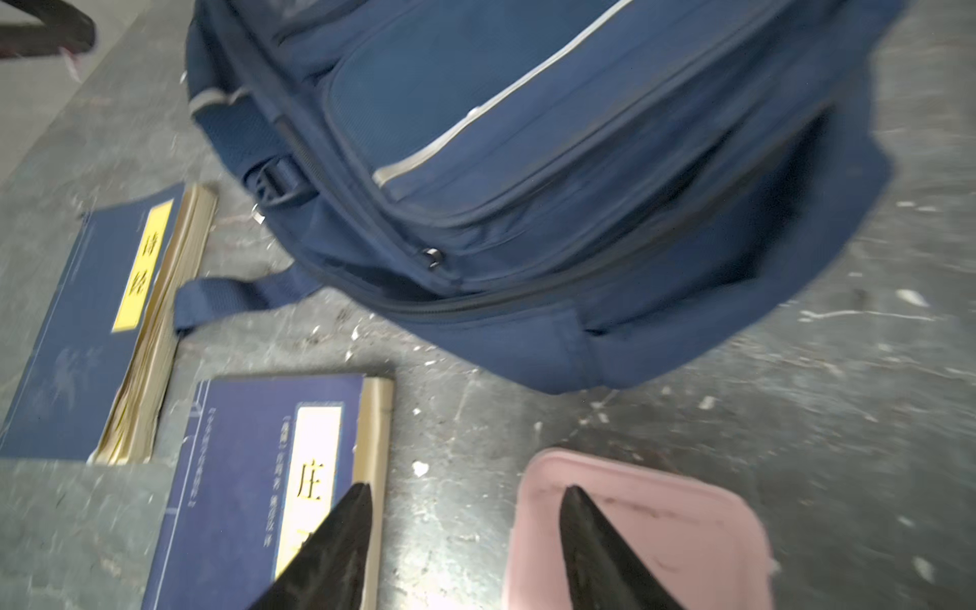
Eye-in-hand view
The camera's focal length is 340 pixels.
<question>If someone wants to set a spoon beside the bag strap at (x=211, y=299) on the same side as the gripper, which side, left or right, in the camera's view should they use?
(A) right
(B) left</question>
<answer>(A)</answer>
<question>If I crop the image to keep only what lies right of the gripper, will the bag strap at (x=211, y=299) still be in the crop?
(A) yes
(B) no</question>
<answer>(B)</answer>
